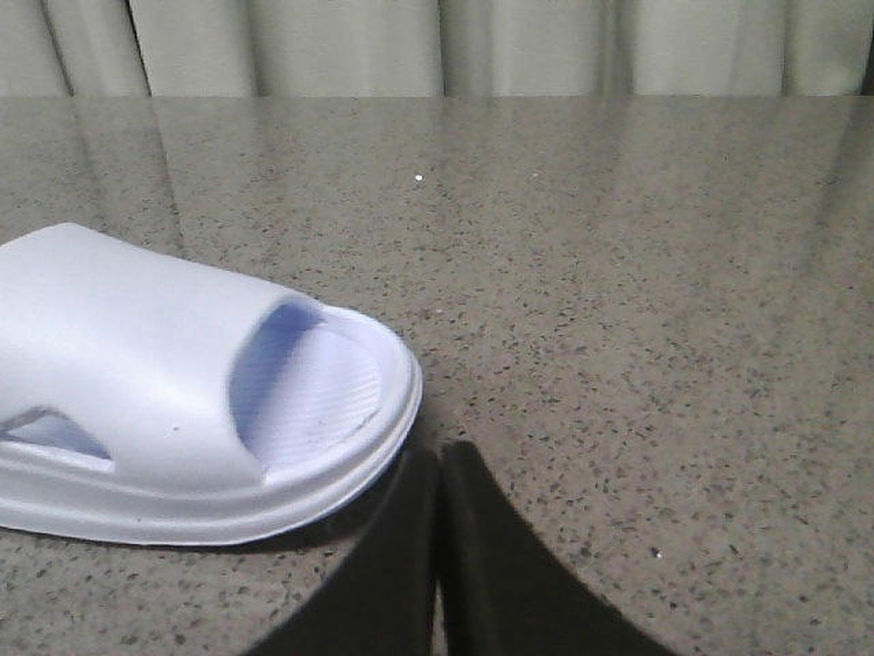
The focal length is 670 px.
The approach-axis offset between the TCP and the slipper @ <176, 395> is 5 centimetres.
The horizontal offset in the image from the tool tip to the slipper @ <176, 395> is 7 centimetres to the left.
